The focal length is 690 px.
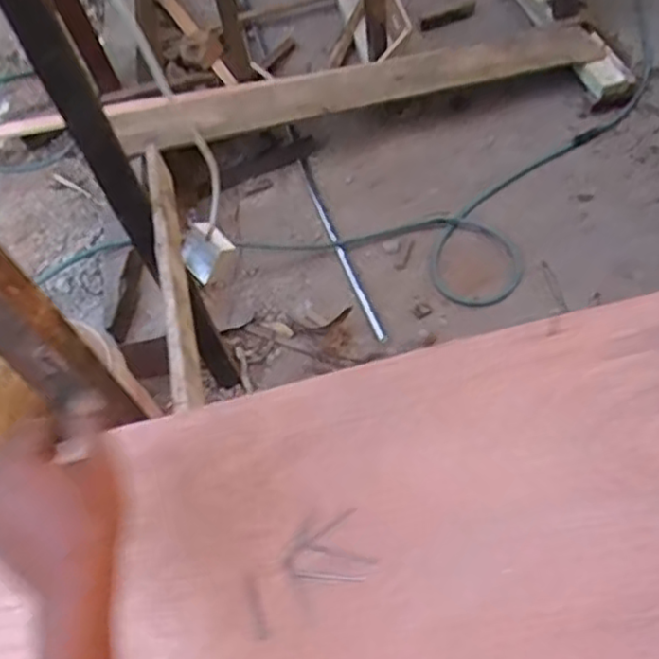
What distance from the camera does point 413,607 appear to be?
494mm

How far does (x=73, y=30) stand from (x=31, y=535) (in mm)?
1806

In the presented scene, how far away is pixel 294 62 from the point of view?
255.3cm

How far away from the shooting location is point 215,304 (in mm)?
1836

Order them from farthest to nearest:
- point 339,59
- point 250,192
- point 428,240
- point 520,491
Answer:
1. point 339,59
2. point 250,192
3. point 428,240
4. point 520,491

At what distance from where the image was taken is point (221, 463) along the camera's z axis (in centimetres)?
58.8

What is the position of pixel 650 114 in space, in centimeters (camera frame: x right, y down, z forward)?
(91.8, -61.7, 198.1)

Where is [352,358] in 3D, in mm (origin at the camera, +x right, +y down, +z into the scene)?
(57, 71, 1706)

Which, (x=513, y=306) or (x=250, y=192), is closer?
(x=513, y=306)

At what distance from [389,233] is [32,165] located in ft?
3.476

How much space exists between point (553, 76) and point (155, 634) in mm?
2017

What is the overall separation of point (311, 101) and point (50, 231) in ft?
2.693

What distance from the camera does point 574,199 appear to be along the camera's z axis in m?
1.919

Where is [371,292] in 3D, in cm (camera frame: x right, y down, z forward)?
(11.0, -9.7, 179.9)

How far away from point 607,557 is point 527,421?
11.7 centimetres

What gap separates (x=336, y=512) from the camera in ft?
1.788

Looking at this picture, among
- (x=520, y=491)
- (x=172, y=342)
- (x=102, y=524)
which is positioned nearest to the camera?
(x=102, y=524)

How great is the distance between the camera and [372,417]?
1.936 ft

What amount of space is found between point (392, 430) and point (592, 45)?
1932mm

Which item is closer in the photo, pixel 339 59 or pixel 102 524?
pixel 102 524

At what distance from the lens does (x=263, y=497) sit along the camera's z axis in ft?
1.853

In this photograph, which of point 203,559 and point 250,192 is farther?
point 250,192

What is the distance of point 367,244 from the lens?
1.904 m
